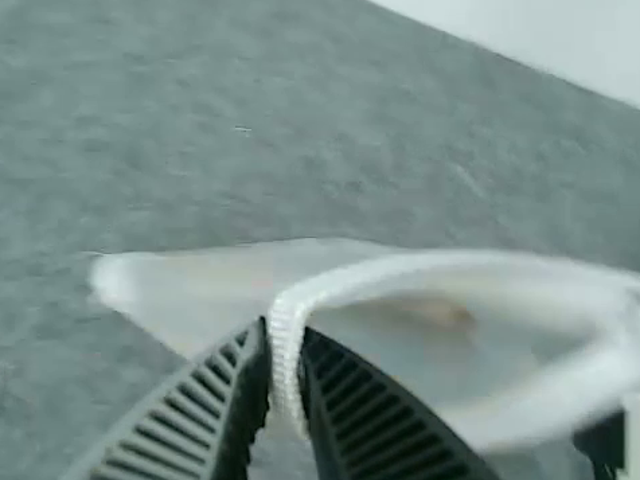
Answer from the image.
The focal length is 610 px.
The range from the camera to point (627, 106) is 475 mm.
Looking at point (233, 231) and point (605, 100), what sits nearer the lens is point (233, 231).
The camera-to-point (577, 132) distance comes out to 451 mm.
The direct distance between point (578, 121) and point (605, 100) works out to 38 mm.
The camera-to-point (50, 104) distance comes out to 378 mm.
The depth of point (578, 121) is 456 mm.
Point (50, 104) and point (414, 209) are 233 mm apart.
